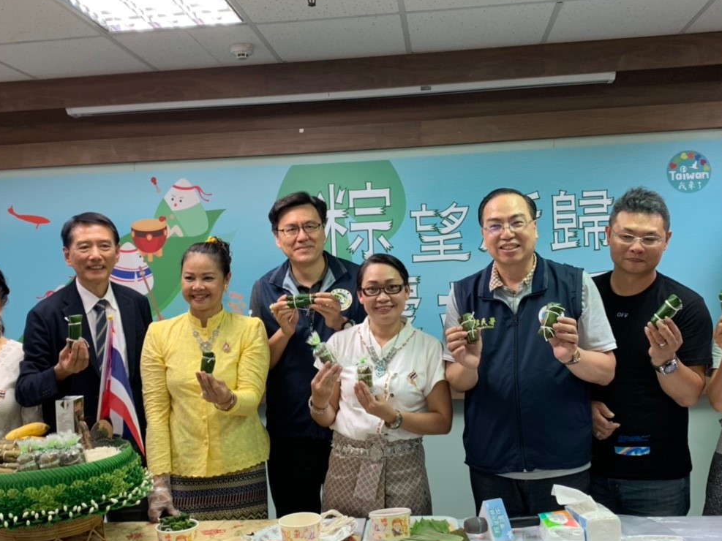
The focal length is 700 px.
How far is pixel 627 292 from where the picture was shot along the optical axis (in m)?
2.50

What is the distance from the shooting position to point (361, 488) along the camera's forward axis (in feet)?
7.68

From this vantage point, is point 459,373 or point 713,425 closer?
point 459,373

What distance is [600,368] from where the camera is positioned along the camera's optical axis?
7.44 ft

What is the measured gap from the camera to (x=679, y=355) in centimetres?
246

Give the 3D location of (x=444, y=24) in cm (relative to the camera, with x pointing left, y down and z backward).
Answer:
(-38, -113, -326)

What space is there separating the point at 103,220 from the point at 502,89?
217 centimetres

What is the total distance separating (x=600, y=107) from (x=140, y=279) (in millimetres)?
2685

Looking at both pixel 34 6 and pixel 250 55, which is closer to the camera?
pixel 34 6

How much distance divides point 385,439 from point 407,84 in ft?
6.73

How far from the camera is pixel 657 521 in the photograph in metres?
2.19

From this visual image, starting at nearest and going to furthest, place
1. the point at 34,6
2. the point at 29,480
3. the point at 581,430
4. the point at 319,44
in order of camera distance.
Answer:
the point at 29,480 < the point at 581,430 < the point at 34,6 < the point at 319,44

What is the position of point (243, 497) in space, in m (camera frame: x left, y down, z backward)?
(0.41, 0.80, -2.45)

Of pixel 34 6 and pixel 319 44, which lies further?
pixel 319 44

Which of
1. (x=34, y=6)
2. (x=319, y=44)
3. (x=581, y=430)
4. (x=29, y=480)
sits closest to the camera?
(x=29, y=480)

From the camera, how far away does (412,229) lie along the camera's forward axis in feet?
12.6

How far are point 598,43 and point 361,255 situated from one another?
1633 mm

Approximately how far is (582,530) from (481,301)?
789 millimetres

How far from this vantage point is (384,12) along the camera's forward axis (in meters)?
3.07

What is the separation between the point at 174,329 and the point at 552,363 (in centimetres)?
132

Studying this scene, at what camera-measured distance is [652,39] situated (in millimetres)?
3582

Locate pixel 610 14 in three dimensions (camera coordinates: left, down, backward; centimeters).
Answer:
(-113, -116, -322)

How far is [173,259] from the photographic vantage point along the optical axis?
3955mm
